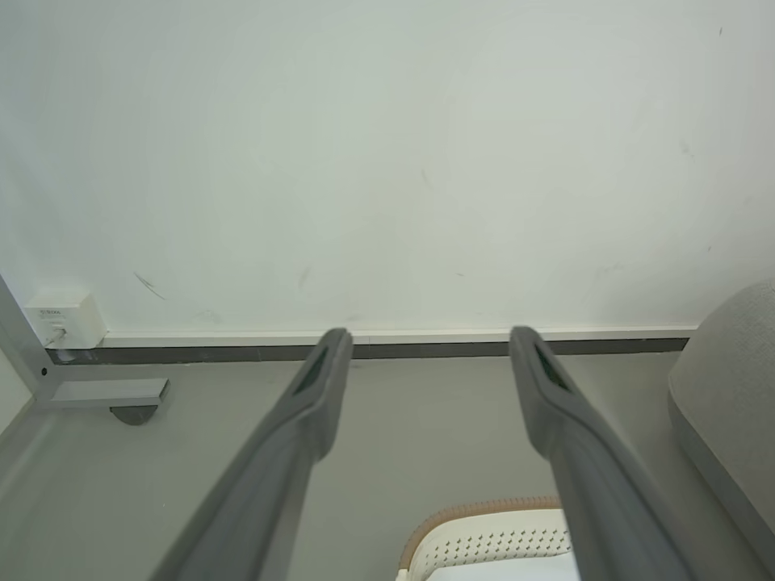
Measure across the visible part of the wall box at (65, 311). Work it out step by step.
True span ≈ 10.2 cm
Edges: (65, 290), (65, 348)
Apparent span = 348 − 290 = 58 px
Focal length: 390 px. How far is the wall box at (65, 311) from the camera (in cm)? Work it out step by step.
Depth = focal length × true span / apparent span = 390 × 10.2 / 58 = 68.6 cm
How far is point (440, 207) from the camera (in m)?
0.658
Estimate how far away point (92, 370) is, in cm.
71.3
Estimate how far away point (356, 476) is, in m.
0.610
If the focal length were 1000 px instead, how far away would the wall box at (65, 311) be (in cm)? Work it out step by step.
Depth = focal length × true span / apparent span = 1000 × 10.2 / 58 = 175.9 cm
